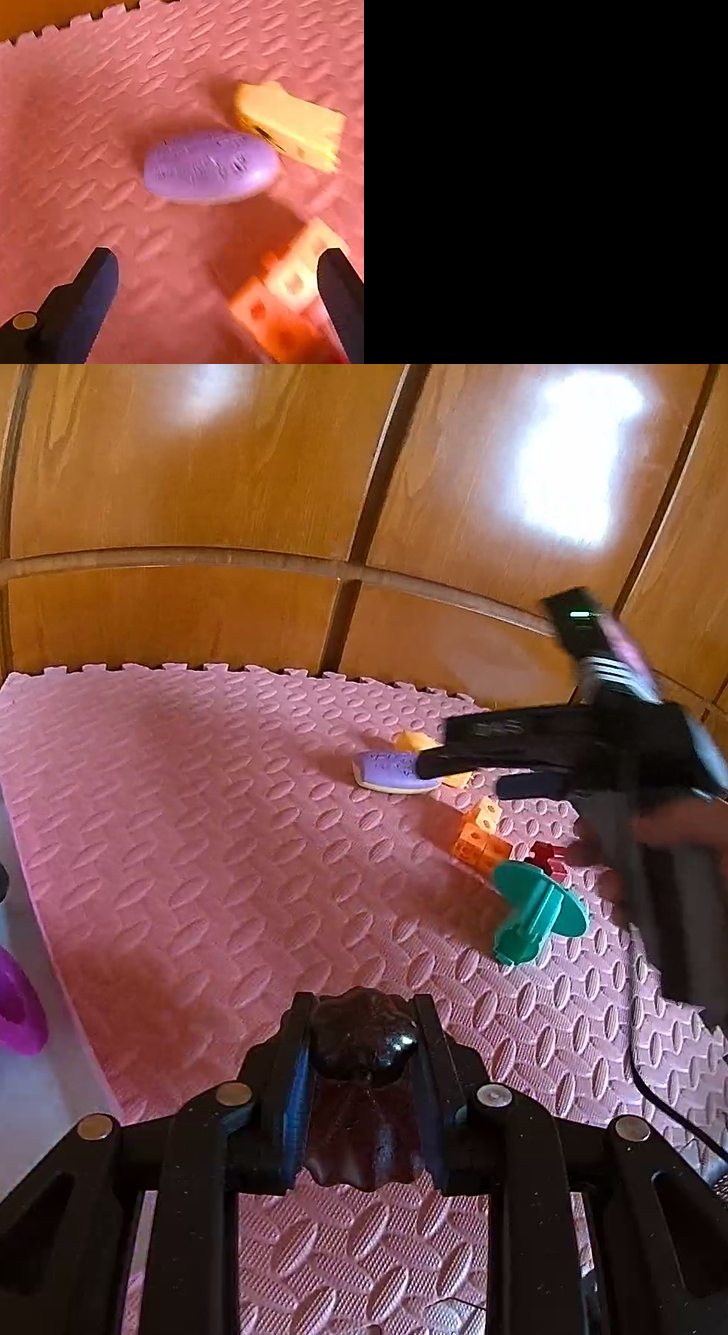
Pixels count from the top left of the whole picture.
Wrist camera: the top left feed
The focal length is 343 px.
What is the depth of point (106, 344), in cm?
16.5
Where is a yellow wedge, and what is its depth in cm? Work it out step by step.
Pixel: (294, 125)
Opposite edges: (234, 96), (339, 147)
Apparent span = √((339 - 234)² + (147 - 96)²) = 117 px
Real span ≈ 6.7 cm
Distance from the camera = focal length · real span / apparent span = 343 · 6.7 / 117 = 19.6 cm
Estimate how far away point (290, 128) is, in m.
0.18
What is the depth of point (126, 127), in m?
0.24
